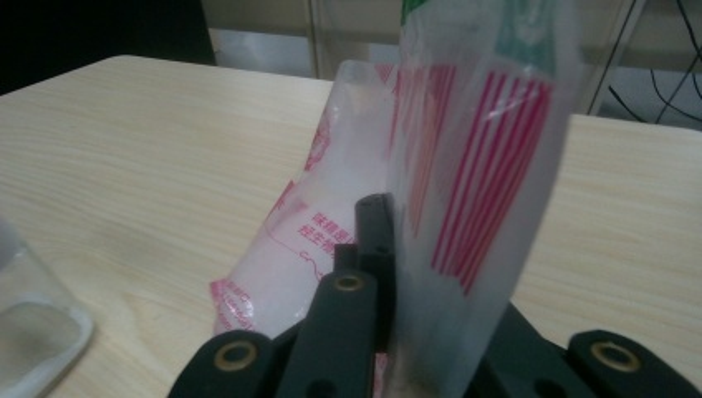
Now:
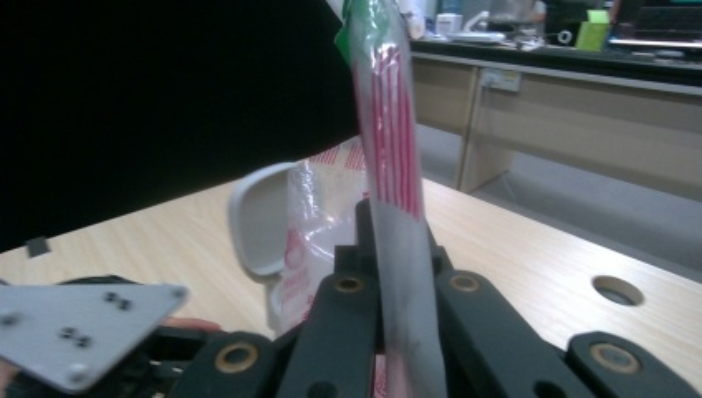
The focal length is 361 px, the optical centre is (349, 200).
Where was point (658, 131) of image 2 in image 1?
out of view
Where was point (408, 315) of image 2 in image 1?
moved
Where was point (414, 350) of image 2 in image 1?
moved
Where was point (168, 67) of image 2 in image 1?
out of view
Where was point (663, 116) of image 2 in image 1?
out of view
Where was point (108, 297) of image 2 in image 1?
moved
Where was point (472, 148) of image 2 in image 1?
[322, 48]
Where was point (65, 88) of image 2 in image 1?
out of view
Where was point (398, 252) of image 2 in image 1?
moved
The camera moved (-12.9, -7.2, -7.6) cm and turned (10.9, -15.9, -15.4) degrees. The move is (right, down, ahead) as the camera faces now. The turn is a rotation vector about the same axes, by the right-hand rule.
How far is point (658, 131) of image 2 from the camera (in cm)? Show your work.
In image 1: out of view, so can't triangulate
Estimated depth: about 131.5 cm
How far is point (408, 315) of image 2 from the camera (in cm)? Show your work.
In image 1: it moved, so can't triangulate
Estimated depth: about 6.9 cm
